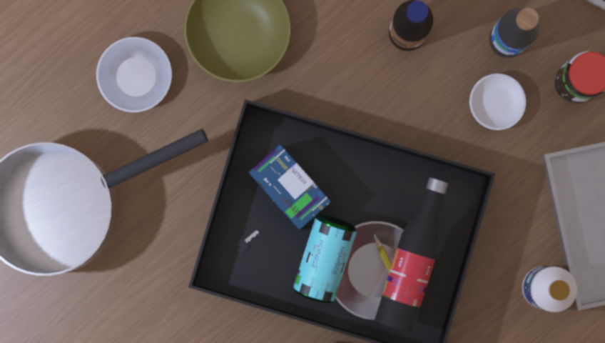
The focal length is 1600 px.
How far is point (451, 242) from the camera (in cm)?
251.0
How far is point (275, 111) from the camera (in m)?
2.448
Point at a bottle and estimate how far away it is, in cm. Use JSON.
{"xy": [514, 32], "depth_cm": 235.5}
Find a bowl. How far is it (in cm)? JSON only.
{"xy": [133, 74], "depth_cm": 252.2}
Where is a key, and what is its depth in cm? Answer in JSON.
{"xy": [244, 242], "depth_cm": 250.8}
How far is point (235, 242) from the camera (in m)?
2.511
